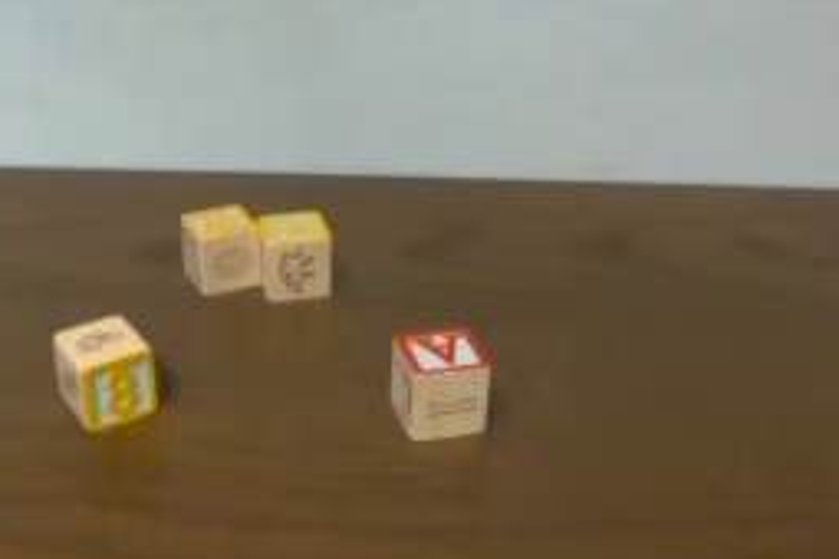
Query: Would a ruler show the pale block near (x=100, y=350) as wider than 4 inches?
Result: no
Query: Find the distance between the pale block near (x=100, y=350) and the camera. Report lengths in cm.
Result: 39.8
